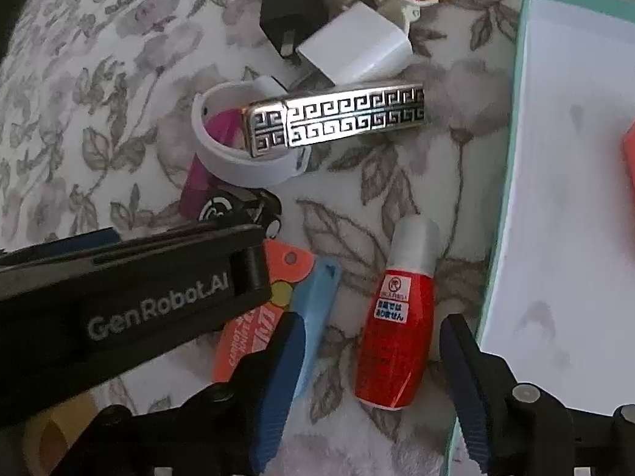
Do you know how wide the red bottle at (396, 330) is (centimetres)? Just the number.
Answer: 2.4
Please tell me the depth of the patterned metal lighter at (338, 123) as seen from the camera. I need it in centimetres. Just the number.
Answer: 14.8
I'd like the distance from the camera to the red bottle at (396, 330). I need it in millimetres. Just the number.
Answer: 131
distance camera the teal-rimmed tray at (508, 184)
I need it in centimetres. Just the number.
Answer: 12.5
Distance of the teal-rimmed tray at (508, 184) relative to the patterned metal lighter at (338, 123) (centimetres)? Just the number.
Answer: 7.1
